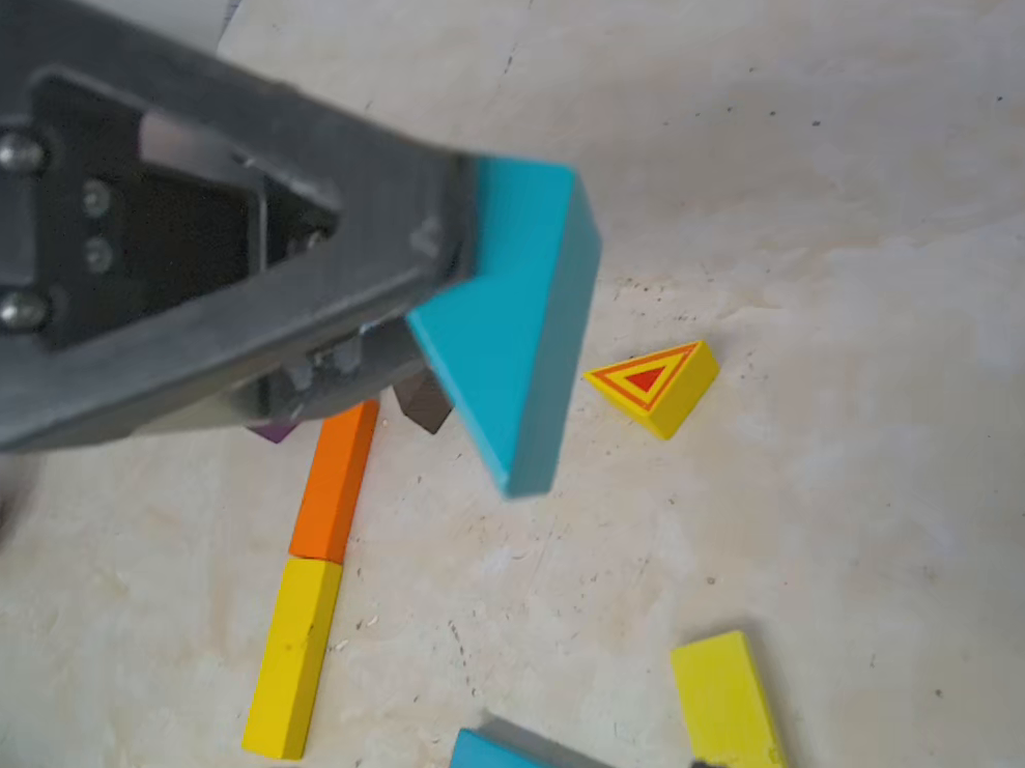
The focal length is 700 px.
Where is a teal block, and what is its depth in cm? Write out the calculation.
Pixel: (503, 325)
Edge pixels: (419, 307), (581, 340)
Apparent size = √((581 - 419)² + (340 - 307)²) = 165 px
Actual size ≈ 2.2 cm
Distance from the camera = focal length × actual size / apparent size = 700 × 2.2 / 165 = 9.3 cm
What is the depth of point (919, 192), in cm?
28.8
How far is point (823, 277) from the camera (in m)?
0.295
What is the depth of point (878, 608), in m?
0.242
